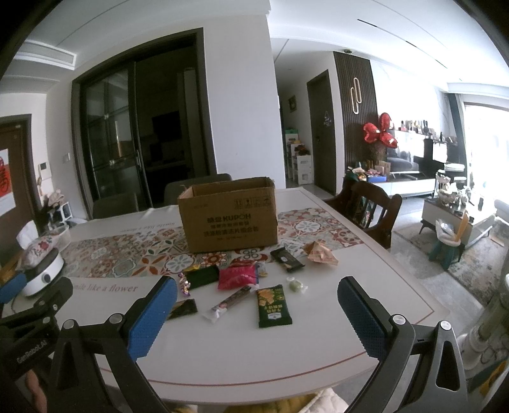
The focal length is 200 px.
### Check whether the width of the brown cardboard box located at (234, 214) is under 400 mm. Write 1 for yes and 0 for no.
1

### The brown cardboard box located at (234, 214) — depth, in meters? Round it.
0.45 m

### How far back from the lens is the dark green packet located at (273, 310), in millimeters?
290 mm

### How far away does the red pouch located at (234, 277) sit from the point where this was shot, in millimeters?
361 mm

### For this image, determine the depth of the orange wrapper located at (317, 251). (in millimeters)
386 mm

